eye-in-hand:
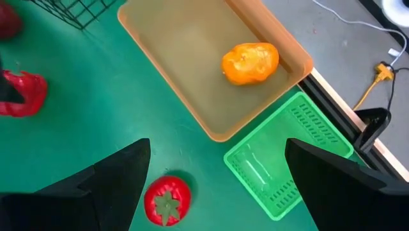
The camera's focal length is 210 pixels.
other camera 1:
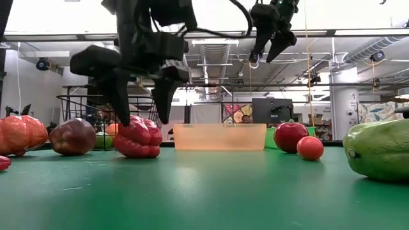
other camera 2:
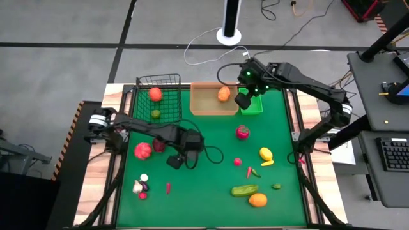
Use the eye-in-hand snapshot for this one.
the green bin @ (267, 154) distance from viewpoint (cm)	34.3
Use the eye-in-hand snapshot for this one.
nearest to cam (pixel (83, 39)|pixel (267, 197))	pixel (267, 197)
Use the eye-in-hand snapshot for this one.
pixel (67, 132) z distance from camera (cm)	35.6
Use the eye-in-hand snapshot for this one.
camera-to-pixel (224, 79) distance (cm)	36.3
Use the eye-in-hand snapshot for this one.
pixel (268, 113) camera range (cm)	35.5
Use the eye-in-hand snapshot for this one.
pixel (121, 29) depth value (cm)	37.8
